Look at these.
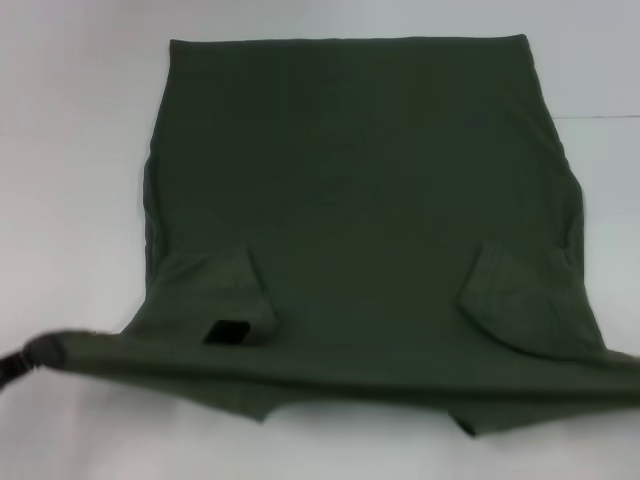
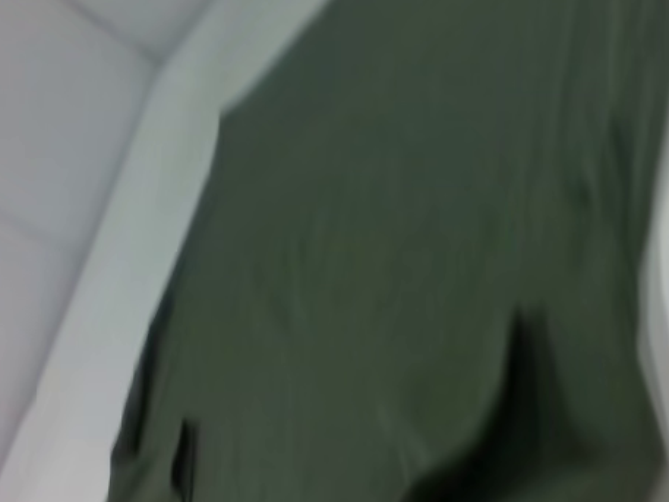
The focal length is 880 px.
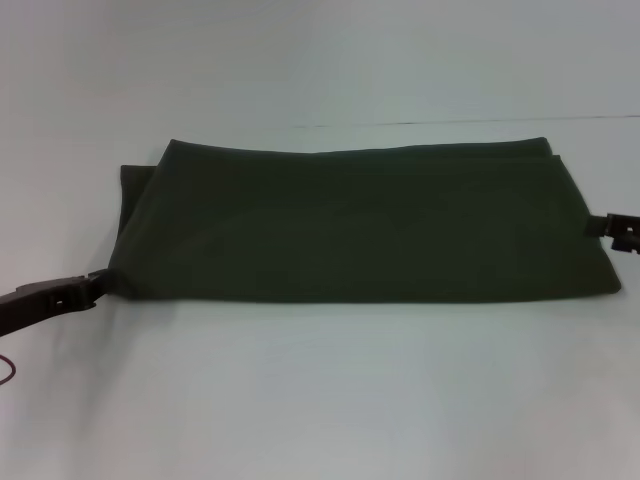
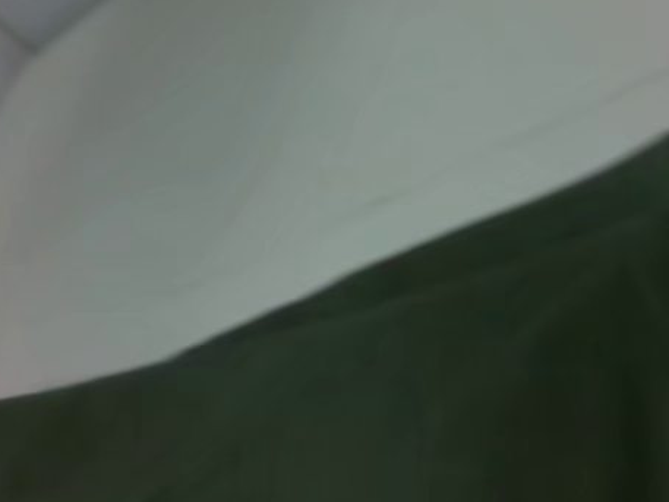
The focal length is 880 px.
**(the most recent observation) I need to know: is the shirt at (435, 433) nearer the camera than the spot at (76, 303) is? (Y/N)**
Y

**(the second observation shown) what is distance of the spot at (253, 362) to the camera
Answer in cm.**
56.7

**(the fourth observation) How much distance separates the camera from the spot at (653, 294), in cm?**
30.0

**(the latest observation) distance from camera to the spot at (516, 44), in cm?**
44.3

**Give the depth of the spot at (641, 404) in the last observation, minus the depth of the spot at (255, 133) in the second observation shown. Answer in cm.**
-52.9

